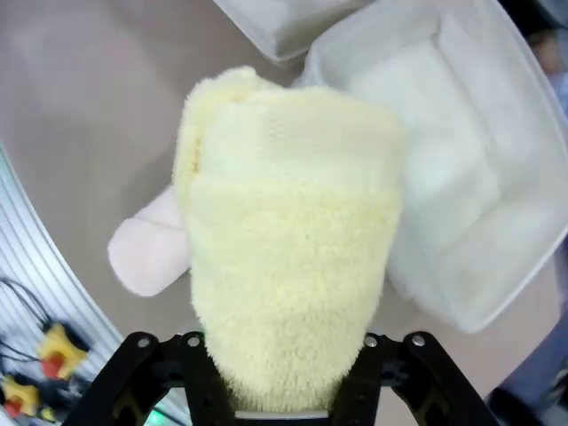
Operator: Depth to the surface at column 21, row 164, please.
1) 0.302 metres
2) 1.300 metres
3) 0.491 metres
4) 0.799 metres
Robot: 1
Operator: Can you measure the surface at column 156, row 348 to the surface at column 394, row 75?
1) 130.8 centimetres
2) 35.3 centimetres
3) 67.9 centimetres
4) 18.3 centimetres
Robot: 2
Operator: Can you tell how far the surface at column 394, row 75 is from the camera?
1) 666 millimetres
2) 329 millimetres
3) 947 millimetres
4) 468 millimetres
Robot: 2
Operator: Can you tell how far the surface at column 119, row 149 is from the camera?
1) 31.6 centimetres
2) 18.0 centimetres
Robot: 1
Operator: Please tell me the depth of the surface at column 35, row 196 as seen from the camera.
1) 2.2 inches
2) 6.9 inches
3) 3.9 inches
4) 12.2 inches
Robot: 4
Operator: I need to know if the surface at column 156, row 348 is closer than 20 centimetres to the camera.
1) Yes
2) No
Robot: 1
